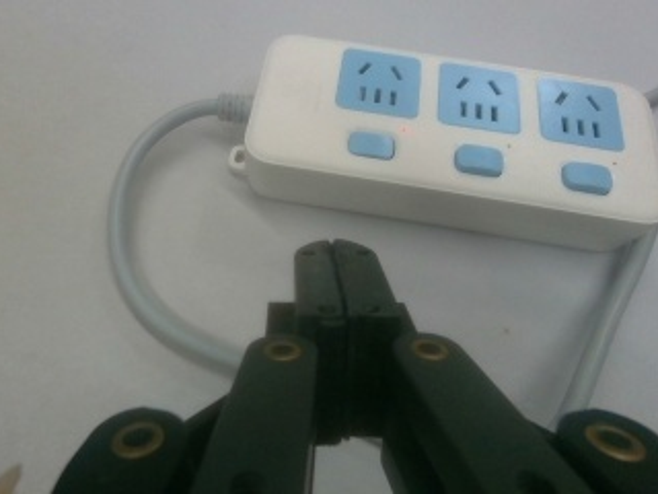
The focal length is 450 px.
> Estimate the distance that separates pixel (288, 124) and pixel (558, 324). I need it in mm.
about 135 millimeters
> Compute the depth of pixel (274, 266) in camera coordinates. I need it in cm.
about 18.4 centimeters
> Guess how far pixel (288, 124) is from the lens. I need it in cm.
about 17.7 centimeters
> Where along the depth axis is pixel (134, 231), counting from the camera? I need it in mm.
about 183 millimeters
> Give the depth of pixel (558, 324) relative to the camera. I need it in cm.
about 18.9 centimeters
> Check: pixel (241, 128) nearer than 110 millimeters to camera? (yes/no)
no
